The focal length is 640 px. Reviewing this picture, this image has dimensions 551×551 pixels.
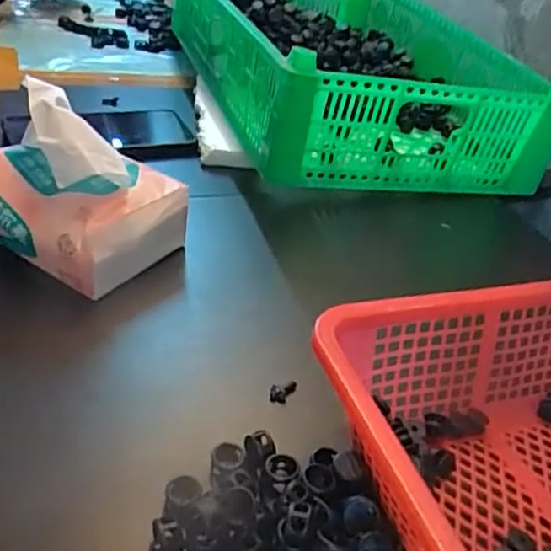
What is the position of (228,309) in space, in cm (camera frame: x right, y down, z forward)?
(-3.1, 2.3, 42.6)

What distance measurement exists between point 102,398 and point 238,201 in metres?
0.240

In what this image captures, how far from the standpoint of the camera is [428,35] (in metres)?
0.797

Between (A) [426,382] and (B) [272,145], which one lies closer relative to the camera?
(A) [426,382]

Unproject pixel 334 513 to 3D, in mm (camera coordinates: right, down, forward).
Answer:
(26, 107, 287)

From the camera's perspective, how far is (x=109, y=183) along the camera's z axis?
0.416 m

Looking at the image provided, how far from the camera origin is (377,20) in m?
0.878

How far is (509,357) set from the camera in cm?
36.7

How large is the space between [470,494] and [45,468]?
213mm

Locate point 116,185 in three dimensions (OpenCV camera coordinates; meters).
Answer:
(-0.105, -0.059, 0.419)

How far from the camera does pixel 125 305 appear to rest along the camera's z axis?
0.421 m

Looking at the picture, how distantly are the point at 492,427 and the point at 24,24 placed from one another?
2.645ft

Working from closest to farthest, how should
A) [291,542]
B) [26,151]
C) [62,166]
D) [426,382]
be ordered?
[291,542] < [426,382] < [62,166] < [26,151]

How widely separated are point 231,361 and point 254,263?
10.6cm

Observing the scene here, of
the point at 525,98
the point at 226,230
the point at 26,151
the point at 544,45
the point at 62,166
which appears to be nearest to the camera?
the point at 62,166

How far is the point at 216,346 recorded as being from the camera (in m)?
0.395

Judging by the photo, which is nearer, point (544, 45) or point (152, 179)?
point (152, 179)

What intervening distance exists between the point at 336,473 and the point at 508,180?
1.379 ft

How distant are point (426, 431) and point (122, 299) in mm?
211

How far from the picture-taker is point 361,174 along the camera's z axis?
22.79 inches

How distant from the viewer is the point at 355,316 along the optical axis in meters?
0.318

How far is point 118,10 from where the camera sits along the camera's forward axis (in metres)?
0.969

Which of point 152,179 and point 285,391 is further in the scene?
point 152,179
